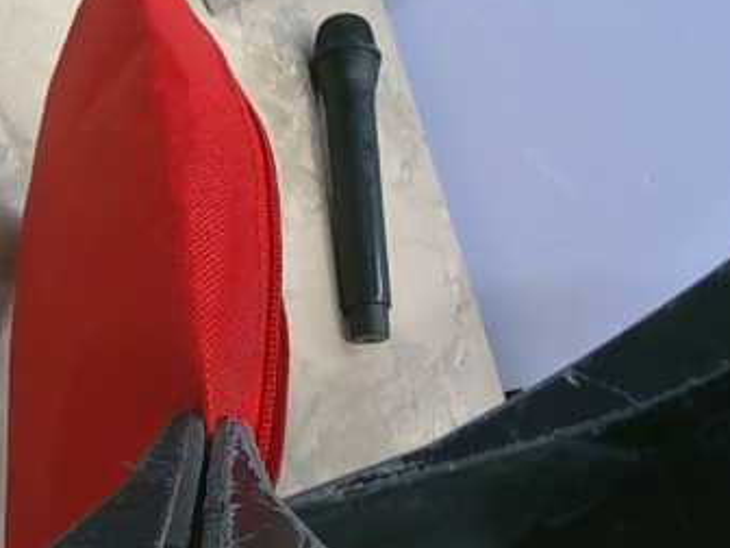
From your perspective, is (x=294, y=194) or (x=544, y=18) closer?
(x=294, y=194)

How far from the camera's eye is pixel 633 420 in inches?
6.68

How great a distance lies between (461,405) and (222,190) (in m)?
0.570

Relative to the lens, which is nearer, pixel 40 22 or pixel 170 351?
pixel 170 351

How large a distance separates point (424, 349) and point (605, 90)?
0.293 m

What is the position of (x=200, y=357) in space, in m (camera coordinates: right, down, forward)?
(-0.028, 0.014, 0.141)

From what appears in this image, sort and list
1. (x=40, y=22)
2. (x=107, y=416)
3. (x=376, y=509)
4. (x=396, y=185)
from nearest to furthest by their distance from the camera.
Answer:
(x=107, y=416) → (x=376, y=509) → (x=40, y=22) → (x=396, y=185)

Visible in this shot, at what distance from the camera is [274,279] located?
172mm

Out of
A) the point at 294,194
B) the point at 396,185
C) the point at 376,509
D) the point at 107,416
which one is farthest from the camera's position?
the point at 396,185

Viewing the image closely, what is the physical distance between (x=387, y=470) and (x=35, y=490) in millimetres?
67

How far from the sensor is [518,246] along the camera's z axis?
822 mm

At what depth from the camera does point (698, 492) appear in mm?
180

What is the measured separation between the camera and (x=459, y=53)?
2.672ft

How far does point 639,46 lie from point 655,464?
64.4 cm

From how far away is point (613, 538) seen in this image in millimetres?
190

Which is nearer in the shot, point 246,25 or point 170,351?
point 170,351

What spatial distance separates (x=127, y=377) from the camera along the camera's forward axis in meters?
0.143

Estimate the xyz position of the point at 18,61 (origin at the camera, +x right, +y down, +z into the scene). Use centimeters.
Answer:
(-14.4, -8.8, 33.9)

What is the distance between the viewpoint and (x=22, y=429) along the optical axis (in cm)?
14.9

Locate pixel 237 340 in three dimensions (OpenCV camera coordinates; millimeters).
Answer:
(-23, 12, 149)

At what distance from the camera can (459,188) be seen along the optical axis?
2.733ft

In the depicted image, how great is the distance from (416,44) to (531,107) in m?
0.126

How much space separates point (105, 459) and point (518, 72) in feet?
2.350
